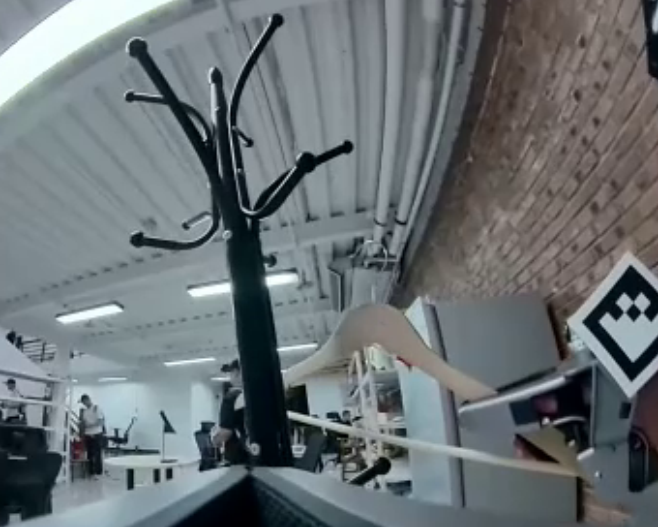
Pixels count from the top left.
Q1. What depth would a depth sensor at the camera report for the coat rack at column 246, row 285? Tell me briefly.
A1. The coat rack at column 246, row 285 sits about 0.32 metres away.

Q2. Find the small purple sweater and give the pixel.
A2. I can't answer that: there isn't a small purple sweater in the photo.

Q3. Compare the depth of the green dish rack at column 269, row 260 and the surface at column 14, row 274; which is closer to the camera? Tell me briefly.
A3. I don't see a green dish rack.

